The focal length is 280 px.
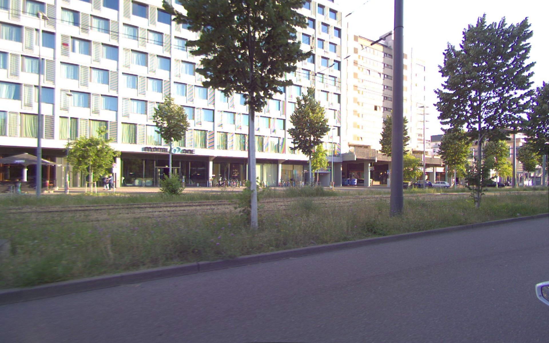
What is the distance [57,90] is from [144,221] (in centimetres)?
3200

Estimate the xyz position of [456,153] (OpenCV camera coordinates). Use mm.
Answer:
(19673, -2150, 30792)

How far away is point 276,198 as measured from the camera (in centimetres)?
1483

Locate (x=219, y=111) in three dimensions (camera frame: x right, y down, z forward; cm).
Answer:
(-792, -830, 3882)

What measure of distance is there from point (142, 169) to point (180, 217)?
78756mm

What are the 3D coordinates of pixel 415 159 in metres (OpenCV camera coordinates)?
(24.54, -2.48, 49.96)

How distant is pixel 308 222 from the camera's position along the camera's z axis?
6.61 m

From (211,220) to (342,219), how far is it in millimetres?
3380

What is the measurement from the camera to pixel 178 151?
118ft

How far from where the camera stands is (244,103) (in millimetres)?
6211

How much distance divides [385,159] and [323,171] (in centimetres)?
1515

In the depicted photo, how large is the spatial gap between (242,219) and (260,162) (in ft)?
157

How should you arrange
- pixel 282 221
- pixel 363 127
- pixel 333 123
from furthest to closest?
pixel 363 127 > pixel 333 123 > pixel 282 221

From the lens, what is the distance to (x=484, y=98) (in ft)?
35.3

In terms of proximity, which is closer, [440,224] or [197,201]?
[440,224]

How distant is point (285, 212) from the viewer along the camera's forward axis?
8.62m

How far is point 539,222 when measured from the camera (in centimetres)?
926

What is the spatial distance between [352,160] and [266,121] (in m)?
22.9

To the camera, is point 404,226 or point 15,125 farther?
point 15,125

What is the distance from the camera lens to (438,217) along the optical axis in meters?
8.12

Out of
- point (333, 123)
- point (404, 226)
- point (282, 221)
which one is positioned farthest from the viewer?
point (333, 123)

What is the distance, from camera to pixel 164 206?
10.5m

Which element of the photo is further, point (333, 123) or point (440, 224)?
point (333, 123)
